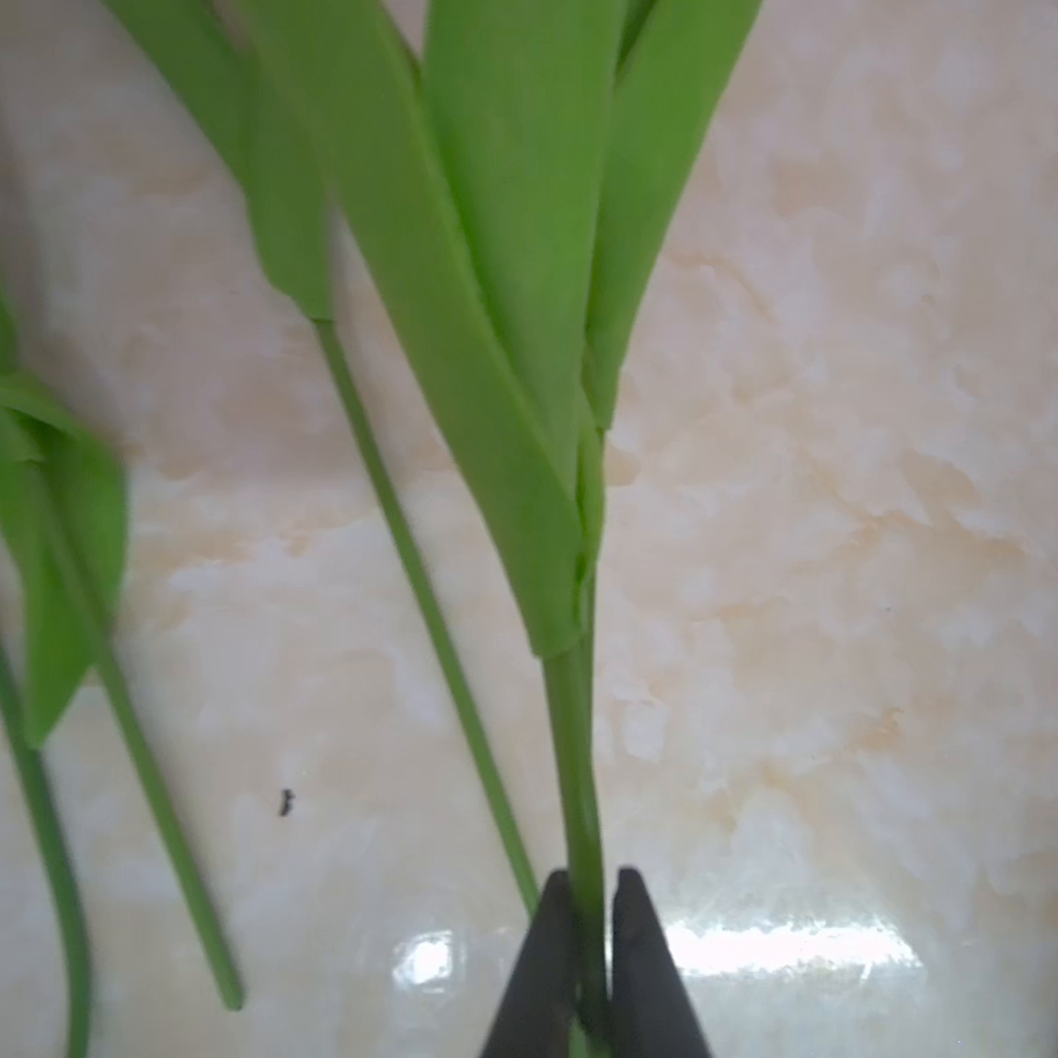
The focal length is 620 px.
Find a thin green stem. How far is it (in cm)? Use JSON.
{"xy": [69, 561], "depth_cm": 15.8}
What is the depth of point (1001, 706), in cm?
19.5
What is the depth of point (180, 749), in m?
0.173
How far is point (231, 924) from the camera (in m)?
0.177
